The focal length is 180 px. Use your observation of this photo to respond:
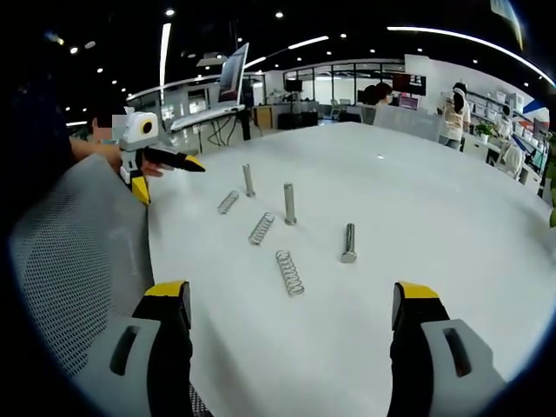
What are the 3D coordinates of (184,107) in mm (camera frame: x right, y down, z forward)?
(-2987, -2912, 4319)

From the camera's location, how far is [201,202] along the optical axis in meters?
0.324

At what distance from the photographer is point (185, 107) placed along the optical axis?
14.204 ft

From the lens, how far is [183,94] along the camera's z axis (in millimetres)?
4191

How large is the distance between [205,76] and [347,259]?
6242mm

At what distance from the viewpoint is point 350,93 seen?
448.7cm

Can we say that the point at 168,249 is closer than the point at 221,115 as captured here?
Yes

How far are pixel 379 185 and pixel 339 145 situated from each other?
0.305 meters

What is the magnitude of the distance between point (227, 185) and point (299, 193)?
15.6 centimetres

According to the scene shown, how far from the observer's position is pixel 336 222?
25.8 centimetres

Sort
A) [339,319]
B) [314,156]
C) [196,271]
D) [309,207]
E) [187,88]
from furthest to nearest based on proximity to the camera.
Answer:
[187,88] > [314,156] > [309,207] > [196,271] > [339,319]

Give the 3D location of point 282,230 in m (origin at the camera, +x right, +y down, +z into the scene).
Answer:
(-0.003, 0.034, 0.250)

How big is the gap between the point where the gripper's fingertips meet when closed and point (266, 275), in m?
0.070

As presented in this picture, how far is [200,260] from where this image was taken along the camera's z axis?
208 mm

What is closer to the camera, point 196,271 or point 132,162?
point 196,271

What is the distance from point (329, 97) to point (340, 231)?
5.992m

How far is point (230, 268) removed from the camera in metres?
0.198

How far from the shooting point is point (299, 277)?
0.608 ft

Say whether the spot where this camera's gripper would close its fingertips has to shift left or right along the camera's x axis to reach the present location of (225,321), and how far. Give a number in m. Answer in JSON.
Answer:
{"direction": "left", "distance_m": 0.061}

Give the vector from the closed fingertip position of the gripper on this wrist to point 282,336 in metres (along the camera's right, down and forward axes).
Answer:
(-0.006, 0.053, 0.006)

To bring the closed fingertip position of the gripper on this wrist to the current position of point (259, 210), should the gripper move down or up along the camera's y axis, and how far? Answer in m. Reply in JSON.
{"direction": "up", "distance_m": 0.053}

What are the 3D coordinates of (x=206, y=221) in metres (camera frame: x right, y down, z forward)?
(-0.126, 0.025, 0.276)

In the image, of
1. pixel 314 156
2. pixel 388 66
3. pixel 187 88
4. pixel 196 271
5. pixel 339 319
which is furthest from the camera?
pixel 187 88

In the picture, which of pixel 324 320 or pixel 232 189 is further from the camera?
pixel 232 189

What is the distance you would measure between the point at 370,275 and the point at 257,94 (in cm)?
625.8

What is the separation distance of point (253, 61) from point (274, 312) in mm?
6436

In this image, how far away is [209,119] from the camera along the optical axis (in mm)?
529
